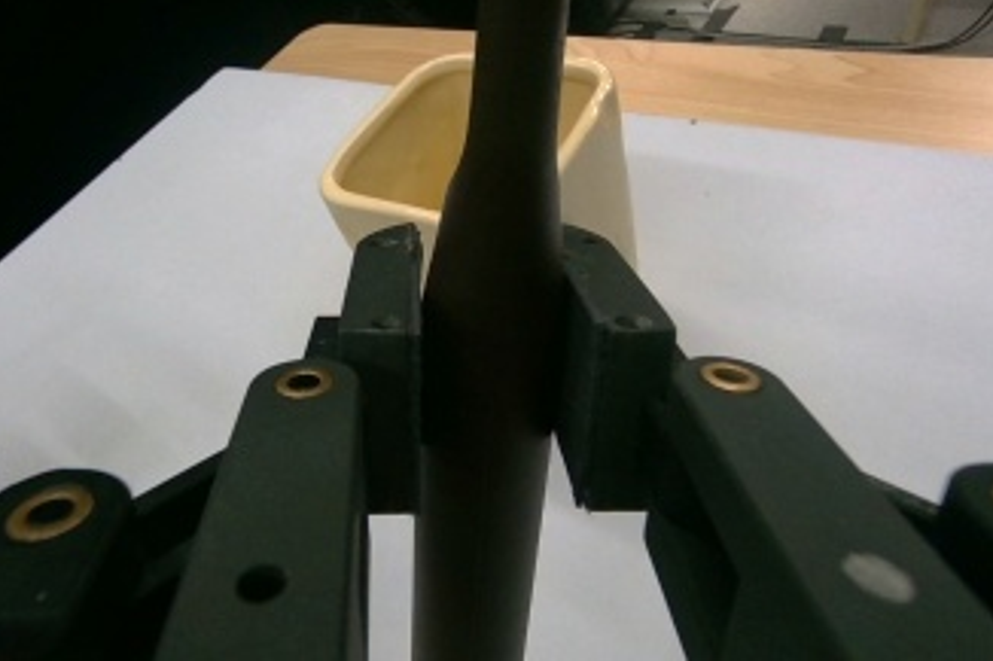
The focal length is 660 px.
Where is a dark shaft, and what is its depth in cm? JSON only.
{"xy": [491, 293], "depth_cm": 8.5}
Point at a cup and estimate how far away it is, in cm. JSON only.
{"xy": [391, 172], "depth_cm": 24.7}
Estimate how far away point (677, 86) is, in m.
0.404
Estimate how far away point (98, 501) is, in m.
0.061
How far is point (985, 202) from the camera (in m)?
0.266
